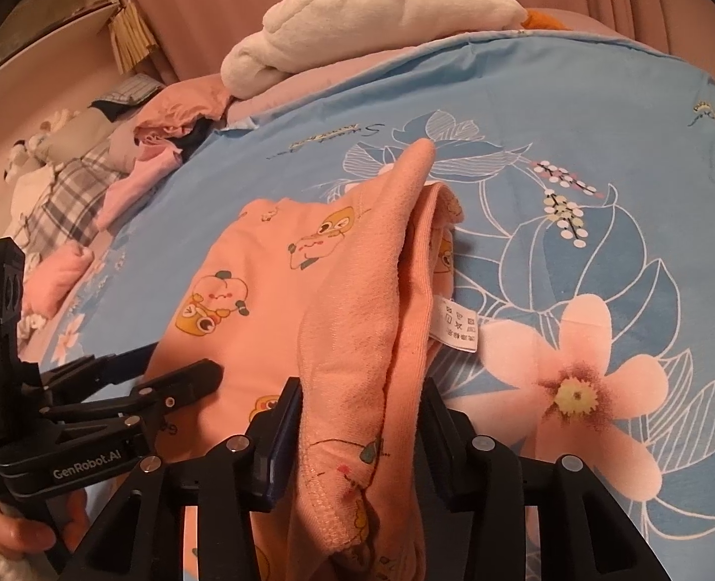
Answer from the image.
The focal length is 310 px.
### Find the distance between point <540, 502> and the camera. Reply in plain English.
Seen from the camera, point <540, 502> lies at a depth of 0.059 m.

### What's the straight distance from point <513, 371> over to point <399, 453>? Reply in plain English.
The actual distance between point <513, 371> and point <399, 453> is close to 0.064 m.

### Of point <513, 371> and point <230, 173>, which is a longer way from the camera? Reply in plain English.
Between point <230, 173> and point <513, 371>, the one that lies farther from the camera is point <230, 173>.

